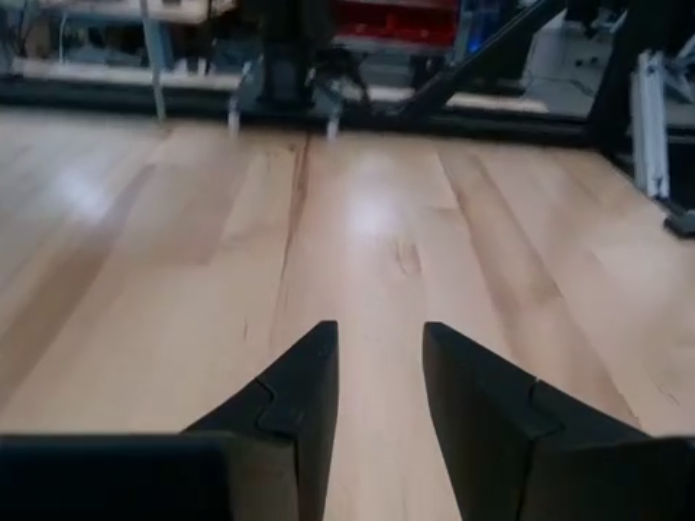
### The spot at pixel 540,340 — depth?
The camera is 270 mm from the spot at pixel 540,340.

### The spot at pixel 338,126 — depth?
The camera is 519 mm from the spot at pixel 338,126.

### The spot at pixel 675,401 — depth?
The camera is 240 mm from the spot at pixel 675,401.

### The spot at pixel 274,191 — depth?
The camera is 395 mm from the spot at pixel 274,191.

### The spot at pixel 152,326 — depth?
The camera is 254 mm from the spot at pixel 152,326.

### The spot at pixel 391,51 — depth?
The camera is 3566 mm from the spot at pixel 391,51.

